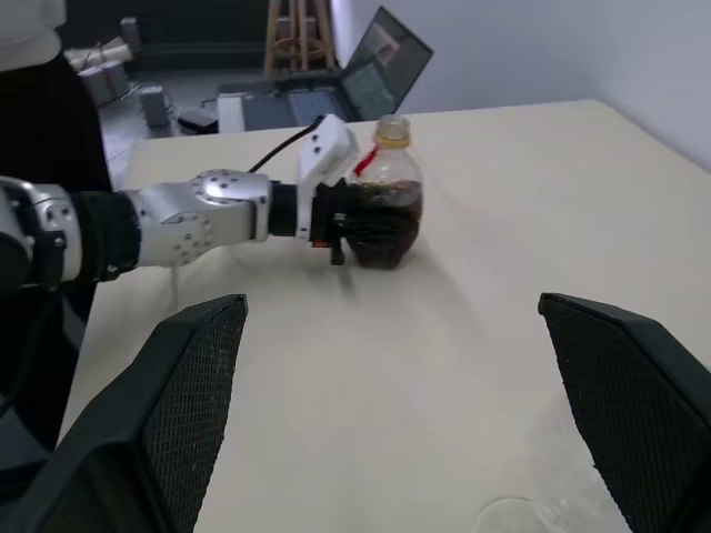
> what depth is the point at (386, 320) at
It's roughly 40.2 centimetres from the lens.
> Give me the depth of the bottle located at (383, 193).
Somewhere near 39.5 centimetres.
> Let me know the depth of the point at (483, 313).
Close to 40.9 centimetres.
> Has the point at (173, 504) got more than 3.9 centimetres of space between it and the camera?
Yes
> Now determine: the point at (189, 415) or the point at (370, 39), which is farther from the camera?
The point at (370, 39) is deeper.
